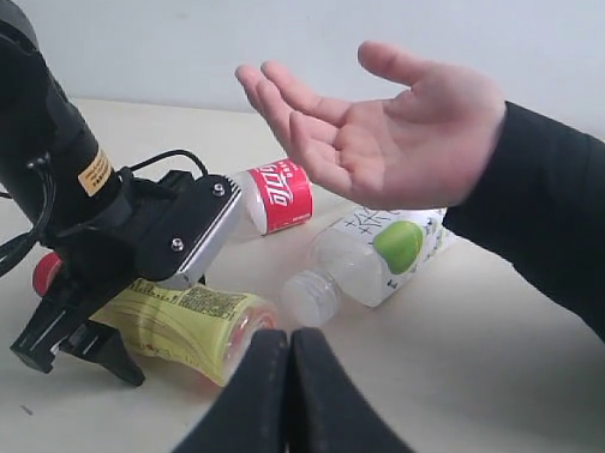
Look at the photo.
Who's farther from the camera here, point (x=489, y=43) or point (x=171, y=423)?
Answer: Point (x=489, y=43)
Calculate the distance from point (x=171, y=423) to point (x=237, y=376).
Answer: 33.4 centimeters
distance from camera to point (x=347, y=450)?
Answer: 7.6 centimeters
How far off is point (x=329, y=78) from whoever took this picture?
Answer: 75.3 centimeters
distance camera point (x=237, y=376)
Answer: 9.5 centimeters
